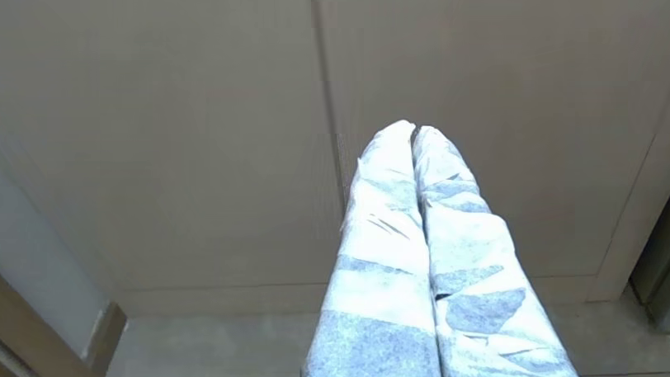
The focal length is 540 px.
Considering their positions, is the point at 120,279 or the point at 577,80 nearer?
the point at 577,80

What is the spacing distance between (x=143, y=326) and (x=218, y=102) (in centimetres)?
62.2

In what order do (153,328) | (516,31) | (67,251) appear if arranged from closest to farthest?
1. (516,31)
2. (67,251)
3. (153,328)

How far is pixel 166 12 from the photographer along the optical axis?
60.7cm

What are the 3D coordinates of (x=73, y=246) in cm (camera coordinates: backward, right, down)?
(-93.7, -43.9, 9.6)

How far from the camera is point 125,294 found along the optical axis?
1.061 meters

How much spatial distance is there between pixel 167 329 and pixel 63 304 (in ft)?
0.740

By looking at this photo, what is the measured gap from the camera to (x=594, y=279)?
0.998 meters

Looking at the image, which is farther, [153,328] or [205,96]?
[153,328]

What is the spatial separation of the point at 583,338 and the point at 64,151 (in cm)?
95.4

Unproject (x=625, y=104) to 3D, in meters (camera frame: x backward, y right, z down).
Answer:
(-0.689, 0.384, -0.112)

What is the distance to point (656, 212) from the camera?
851 millimetres

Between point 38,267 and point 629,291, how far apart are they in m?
1.082

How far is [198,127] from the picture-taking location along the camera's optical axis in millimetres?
735

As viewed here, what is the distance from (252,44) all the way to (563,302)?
2.622 feet

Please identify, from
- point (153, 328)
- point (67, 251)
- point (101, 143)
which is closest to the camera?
point (101, 143)

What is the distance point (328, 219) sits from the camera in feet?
2.883

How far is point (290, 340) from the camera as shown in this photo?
107.2 cm

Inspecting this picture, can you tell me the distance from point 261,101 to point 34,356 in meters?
0.557

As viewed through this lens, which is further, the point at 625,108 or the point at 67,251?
the point at 67,251

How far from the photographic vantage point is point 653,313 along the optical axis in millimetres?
977

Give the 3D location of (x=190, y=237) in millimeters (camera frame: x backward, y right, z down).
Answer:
(-924, -240, 81)

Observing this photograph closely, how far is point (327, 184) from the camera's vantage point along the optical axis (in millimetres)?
816
